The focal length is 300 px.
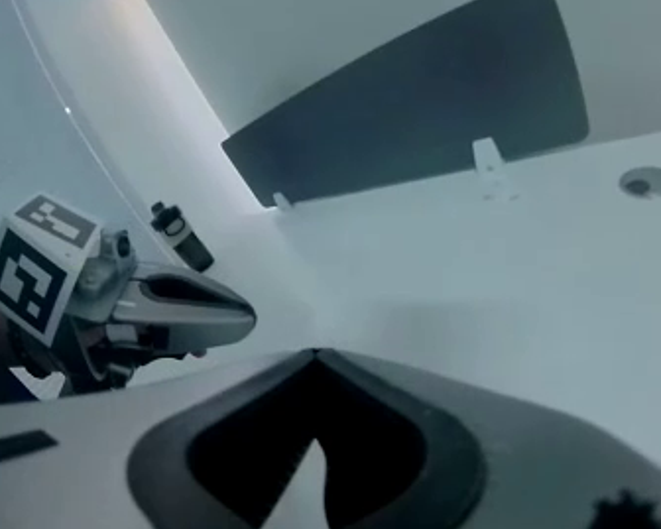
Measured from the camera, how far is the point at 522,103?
344 mm

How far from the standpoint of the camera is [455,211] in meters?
0.42

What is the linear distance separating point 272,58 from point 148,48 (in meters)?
0.53

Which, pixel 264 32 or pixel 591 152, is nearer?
pixel 591 152

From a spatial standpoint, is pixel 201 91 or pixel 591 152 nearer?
pixel 591 152

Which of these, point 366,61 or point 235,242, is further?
point 235,242

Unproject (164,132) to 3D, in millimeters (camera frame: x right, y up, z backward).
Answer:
(-583, 440, -876)

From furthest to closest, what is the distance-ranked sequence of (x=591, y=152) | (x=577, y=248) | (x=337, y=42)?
(x=337, y=42) → (x=591, y=152) → (x=577, y=248)

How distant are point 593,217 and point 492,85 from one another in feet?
0.75

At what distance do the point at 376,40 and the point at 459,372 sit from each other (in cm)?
65.0

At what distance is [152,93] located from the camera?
822 millimetres

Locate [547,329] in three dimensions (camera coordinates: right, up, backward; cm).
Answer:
(19.1, -6.4, -23.5)

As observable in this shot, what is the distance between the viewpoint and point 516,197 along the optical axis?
37.1cm

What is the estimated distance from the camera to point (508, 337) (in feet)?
0.83

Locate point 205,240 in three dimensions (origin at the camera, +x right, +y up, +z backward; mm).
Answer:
(-451, 75, -1023)

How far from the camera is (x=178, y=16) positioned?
712mm

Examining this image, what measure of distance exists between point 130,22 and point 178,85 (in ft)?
1.00

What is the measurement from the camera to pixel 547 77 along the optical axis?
0.30 meters

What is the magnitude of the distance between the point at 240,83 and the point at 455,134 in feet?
2.38

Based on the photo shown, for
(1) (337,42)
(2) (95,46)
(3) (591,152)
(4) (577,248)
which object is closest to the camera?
(4) (577,248)

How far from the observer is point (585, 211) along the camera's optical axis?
287 millimetres

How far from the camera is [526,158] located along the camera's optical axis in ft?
1.36

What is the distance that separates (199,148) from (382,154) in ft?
2.47
